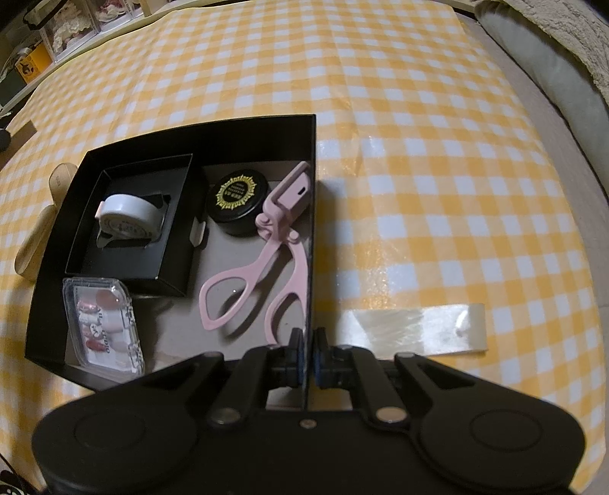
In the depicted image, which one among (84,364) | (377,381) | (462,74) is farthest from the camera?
(462,74)

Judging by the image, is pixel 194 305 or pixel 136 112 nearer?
pixel 194 305

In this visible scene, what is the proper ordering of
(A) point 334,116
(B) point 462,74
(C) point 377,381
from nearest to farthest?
(C) point 377,381
(A) point 334,116
(B) point 462,74

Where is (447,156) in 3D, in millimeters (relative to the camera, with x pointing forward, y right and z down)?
(220, 122, -96)

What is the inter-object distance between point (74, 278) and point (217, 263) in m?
0.115

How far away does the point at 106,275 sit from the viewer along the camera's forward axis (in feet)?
0.551

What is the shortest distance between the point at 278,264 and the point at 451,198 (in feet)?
0.484

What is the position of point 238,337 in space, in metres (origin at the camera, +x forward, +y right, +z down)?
(0.176, -0.047, 0.048)

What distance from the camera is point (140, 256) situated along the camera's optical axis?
17.0 centimetres

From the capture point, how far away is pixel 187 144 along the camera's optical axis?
179 millimetres

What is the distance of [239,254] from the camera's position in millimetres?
196

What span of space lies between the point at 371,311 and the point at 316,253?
2.14 inches

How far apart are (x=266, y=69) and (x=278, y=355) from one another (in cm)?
30.9

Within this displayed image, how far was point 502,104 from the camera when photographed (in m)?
0.248

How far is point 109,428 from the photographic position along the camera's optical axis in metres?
0.039

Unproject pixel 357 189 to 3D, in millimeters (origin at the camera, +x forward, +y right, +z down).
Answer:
(211, 35, -58)

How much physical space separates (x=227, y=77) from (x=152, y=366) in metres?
0.306

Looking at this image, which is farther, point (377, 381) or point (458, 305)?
point (458, 305)

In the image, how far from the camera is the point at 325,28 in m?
0.287

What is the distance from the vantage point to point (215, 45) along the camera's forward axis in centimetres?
29.1

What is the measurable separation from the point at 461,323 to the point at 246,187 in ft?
0.562

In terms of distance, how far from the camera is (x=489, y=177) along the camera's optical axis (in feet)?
0.697

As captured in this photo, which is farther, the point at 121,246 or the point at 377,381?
the point at 121,246
